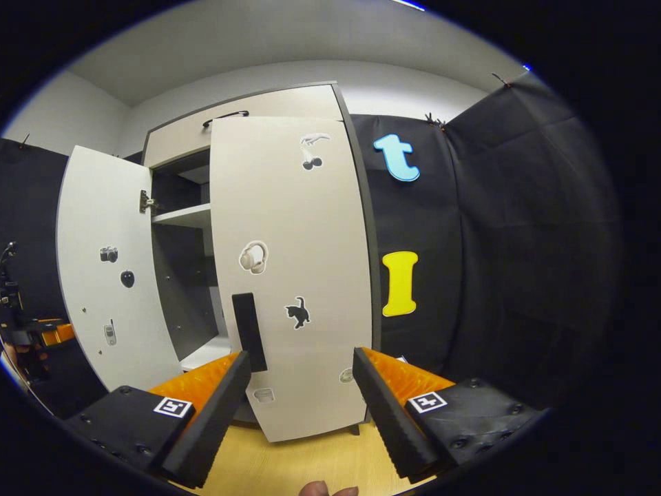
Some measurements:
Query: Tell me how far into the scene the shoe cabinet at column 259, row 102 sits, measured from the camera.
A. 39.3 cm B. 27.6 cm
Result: A.
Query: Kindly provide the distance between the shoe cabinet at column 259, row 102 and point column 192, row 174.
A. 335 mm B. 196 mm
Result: A.
